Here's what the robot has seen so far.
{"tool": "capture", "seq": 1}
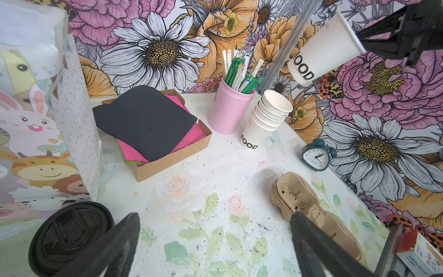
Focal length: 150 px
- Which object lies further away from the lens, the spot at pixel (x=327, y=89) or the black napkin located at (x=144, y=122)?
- the spot at pixel (x=327, y=89)
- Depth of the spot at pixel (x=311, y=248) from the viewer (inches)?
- 3.0 in
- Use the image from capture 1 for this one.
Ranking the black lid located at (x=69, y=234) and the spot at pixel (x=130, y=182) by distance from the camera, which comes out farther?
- the spot at pixel (x=130, y=182)
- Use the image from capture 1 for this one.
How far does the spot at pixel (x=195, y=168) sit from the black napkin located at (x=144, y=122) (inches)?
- 6.4 in
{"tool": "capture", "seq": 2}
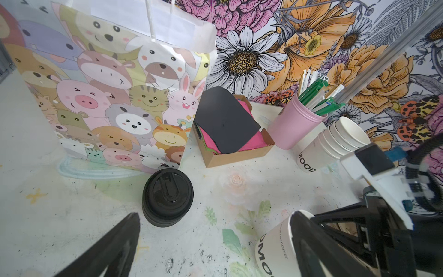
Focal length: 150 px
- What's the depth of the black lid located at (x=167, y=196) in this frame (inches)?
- 10.2 in
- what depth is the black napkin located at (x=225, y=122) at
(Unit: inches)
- 17.0 in
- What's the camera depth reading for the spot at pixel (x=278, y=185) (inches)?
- 16.8 in
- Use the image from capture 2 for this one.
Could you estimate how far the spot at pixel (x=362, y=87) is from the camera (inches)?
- 27.6 in
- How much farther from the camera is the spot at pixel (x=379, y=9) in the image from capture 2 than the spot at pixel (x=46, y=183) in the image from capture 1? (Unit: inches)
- 11.6 in
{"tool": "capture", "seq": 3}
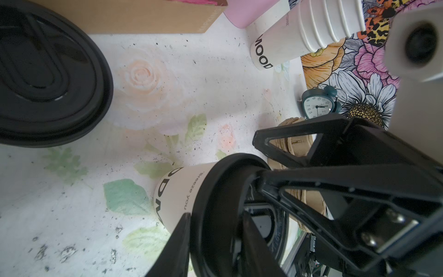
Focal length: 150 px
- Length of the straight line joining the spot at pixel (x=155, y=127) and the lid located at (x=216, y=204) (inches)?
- 4.8 in
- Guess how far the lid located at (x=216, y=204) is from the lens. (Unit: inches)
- 3.8 in
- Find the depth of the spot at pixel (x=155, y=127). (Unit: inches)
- 7.2 in
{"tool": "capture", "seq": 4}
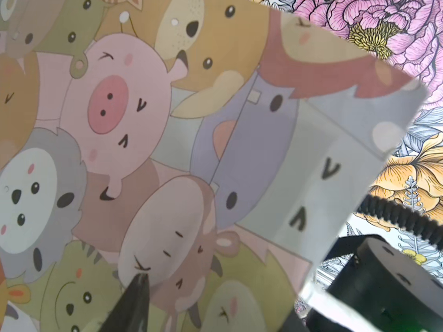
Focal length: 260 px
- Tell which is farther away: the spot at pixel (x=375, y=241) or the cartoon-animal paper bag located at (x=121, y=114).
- the spot at pixel (x=375, y=241)
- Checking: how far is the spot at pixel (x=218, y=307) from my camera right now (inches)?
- 3.1 in
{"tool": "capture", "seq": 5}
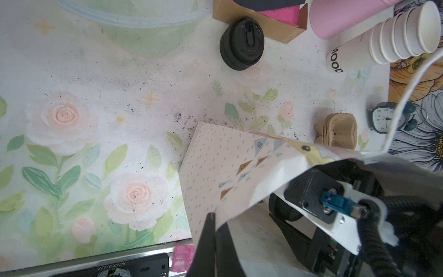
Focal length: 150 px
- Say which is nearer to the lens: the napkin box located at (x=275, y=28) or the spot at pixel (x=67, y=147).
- the spot at pixel (x=67, y=147)
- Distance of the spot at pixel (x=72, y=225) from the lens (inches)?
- 10.4 in
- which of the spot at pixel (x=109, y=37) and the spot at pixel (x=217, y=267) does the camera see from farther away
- the spot at pixel (x=109, y=37)
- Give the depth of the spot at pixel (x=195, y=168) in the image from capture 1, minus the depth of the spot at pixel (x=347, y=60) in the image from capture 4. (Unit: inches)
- 12.9 in
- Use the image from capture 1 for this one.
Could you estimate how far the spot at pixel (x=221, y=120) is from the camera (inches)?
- 19.6 in
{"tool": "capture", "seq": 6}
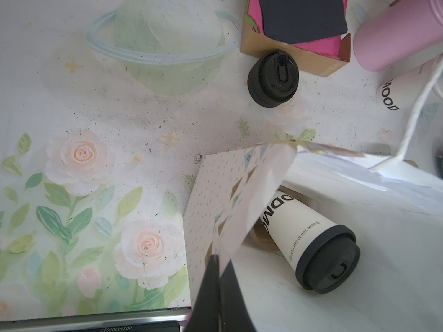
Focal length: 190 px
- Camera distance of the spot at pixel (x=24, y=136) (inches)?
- 10.9 in
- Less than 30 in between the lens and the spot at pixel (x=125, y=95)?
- yes
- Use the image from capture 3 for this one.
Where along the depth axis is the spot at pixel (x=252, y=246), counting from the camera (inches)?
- 2.7 in
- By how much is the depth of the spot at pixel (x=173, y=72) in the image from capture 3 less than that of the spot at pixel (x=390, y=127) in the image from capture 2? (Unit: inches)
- 16.5 in
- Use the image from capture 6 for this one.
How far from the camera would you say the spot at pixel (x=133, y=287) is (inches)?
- 12.1 in
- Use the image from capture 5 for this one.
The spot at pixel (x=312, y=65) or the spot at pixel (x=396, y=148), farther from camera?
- the spot at pixel (x=396, y=148)
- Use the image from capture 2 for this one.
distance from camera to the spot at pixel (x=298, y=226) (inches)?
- 3.5 in
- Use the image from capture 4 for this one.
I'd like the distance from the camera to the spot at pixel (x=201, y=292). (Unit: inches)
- 3.2 in
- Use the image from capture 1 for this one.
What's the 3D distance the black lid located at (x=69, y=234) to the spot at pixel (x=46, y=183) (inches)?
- 2.8 in
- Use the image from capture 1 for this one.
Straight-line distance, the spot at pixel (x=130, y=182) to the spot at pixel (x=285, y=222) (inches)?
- 14.8 in
